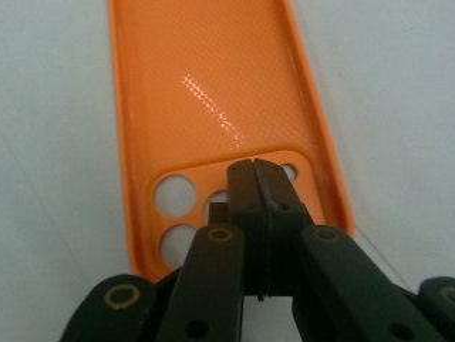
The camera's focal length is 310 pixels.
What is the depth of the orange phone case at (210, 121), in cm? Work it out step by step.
True size ~ 8.0 cm
Opposite edges: (119, 143), (317, 96)
Size in pixels = sqrt((317 - 119)**2 + (143 - 96)**2) = 204 px
Depth = focal length * true size / size in pixels = 310 * 8.0 / 204 = 12.2 cm
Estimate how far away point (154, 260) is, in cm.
11.5
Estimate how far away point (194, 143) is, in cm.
12.2
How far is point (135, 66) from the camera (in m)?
0.132
